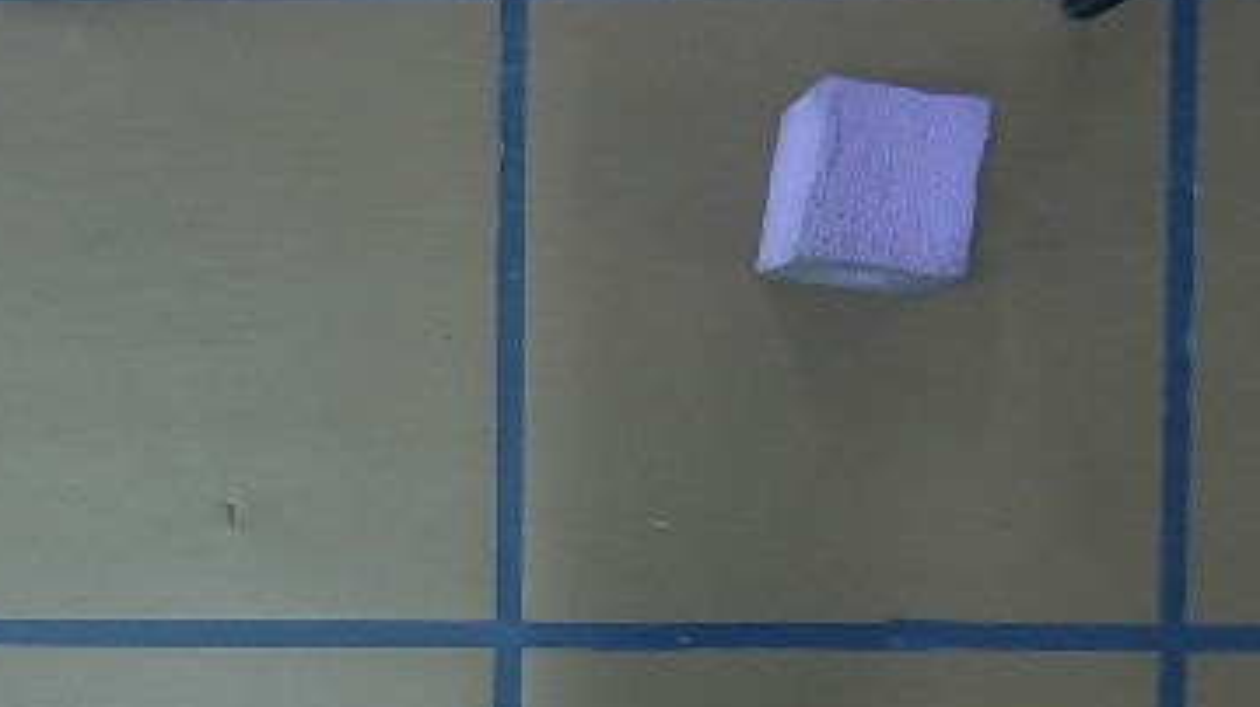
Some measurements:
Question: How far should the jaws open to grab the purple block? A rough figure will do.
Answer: The purple block measures 68 millimeters across.

